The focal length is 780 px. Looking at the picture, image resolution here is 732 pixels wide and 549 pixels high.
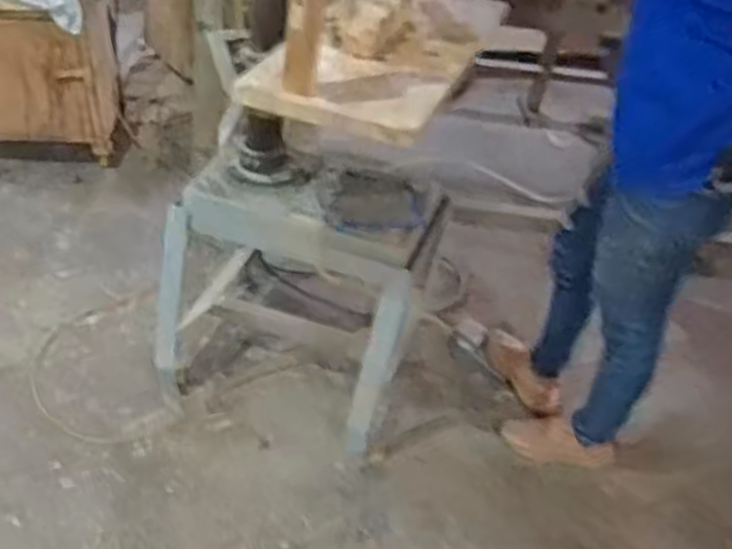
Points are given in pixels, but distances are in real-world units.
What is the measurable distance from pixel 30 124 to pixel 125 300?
737mm

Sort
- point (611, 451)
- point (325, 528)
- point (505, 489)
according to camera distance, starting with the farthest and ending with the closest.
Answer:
point (611, 451) > point (505, 489) > point (325, 528)

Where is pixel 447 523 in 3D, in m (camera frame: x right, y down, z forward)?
(0.176, 0.547, 1.709)

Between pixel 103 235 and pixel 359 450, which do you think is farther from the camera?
pixel 103 235

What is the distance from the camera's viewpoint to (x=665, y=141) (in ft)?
4.534

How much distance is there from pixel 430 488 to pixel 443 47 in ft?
2.999

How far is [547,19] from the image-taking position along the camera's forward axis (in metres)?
2.290

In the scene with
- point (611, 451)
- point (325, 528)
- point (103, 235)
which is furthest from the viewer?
point (103, 235)

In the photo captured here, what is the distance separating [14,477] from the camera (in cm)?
164.4

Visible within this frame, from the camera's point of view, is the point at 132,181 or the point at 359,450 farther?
the point at 132,181

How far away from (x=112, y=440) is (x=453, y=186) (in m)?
1.517

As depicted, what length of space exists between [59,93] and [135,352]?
949mm

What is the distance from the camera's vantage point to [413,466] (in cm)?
181.8

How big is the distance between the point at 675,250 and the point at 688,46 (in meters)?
0.338

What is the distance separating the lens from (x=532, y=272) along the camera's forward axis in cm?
249.2

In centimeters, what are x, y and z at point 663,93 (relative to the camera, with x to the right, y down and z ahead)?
(44.1, -26.4, 135.1)

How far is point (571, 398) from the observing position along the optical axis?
2019mm

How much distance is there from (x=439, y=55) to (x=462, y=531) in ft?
3.155

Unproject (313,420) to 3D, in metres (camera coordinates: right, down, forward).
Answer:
(-0.130, 0.358, 1.890)

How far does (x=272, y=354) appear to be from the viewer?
2.087 metres

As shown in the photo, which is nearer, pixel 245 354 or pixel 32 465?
pixel 32 465

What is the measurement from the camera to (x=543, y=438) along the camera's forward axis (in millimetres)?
2007

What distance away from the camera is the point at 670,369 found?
2154mm
